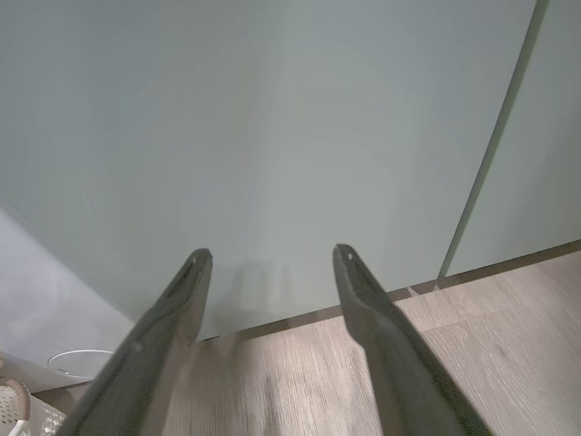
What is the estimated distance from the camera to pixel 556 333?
0.458 m

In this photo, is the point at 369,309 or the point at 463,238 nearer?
the point at 369,309

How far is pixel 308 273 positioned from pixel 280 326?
198 mm

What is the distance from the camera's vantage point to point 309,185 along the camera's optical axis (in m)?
0.267

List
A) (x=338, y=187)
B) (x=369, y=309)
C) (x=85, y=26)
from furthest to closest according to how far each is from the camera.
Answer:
(x=338, y=187), (x=85, y=26), (x=369, y=309)

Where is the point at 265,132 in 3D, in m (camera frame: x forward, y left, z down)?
(0.219, 0.019, -0.063)

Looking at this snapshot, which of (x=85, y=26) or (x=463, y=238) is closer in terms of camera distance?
(x=85, y=26)

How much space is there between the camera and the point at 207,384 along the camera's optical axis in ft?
1.500

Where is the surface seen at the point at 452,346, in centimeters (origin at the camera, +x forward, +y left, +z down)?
(47.1, -25.3, 20.1)

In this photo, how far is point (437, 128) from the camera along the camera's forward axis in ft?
0.850

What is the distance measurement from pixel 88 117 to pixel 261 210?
151mm

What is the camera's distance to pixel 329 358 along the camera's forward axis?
47.3 centimetres

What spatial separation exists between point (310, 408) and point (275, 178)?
357 millimetres

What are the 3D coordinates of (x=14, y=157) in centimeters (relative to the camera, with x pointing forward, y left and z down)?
(18.2, 18.6, -4.1)

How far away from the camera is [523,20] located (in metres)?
0.209

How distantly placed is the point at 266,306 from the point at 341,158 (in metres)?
0.234

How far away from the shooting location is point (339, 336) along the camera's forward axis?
0.497 meters

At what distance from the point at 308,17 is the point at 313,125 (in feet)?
0.236

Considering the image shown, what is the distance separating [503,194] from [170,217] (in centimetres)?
36.3

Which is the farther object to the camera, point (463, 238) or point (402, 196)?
point (463, 238)

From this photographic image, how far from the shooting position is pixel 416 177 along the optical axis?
29.5cm

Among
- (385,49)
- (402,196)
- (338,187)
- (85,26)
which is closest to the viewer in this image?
(85,26)

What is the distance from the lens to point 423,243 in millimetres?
382
